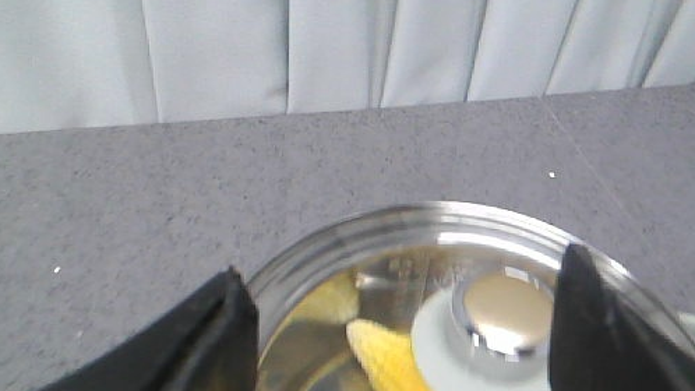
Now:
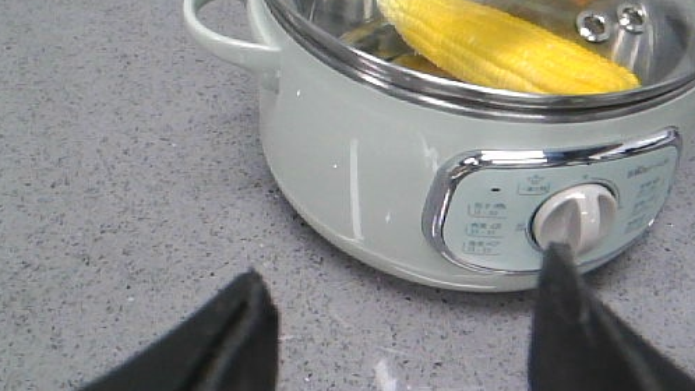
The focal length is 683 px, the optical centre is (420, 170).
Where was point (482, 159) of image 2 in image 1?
out of view
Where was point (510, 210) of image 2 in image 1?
out of view
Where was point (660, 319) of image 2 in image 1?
out of view
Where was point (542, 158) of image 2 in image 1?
out of view
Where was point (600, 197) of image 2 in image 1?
out of view
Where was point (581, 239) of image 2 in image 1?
out of view
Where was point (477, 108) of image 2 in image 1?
out of view
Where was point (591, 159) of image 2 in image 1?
out of view
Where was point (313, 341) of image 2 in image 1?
out of view
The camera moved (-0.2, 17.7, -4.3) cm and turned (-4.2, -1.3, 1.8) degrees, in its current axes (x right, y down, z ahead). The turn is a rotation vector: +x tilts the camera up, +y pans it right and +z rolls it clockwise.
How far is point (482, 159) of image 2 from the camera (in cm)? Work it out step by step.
Match in image 1: out of view, so can't triangulate
Depth: about 27.9 cm
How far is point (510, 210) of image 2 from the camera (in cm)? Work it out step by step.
Match in image 1: out of view, so can't triangulate
Depth: about 29.1 cm
